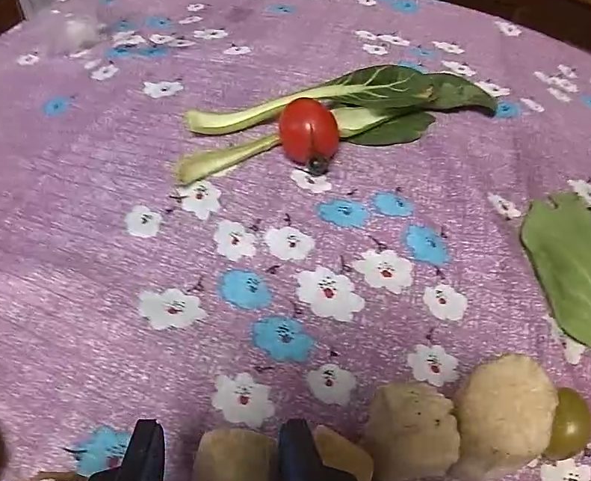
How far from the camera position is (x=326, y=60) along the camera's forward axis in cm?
32.5

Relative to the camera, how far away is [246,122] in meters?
0.251

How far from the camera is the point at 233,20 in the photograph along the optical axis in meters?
0.380

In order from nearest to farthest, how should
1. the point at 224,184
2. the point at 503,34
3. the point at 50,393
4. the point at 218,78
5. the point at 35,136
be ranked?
the point at 50,393 → the point at 224,184 → the point at 35,136 → the point at 218,78 → the point at 503,34

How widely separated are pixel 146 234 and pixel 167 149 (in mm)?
64

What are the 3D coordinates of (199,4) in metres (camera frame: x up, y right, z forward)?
(0.239, -0.084, 0.411)

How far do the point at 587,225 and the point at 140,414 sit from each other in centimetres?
23.3

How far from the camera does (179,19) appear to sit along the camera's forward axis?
38.0 cm

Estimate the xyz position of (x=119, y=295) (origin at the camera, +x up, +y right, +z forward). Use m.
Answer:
(-0.021, -0.070, 0.174)

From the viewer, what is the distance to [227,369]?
0.155 meters

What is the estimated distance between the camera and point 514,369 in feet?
0.429

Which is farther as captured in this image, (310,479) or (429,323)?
(429,323)

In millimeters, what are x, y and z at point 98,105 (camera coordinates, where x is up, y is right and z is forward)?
(93, -124, 274)

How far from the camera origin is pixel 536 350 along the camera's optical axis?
16.5cm

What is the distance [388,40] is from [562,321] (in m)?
0.281

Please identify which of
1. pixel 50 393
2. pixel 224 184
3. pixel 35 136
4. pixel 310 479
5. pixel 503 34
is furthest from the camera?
pixel 503 34

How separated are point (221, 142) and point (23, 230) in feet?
0.375

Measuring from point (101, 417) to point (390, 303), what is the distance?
117 millimetres

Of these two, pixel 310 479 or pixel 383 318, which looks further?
pixel 383 318

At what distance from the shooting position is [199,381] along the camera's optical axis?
151mm

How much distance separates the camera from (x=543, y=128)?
0.292m

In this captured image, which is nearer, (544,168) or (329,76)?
(544,168)

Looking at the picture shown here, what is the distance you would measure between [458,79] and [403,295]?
19.9 centimetres
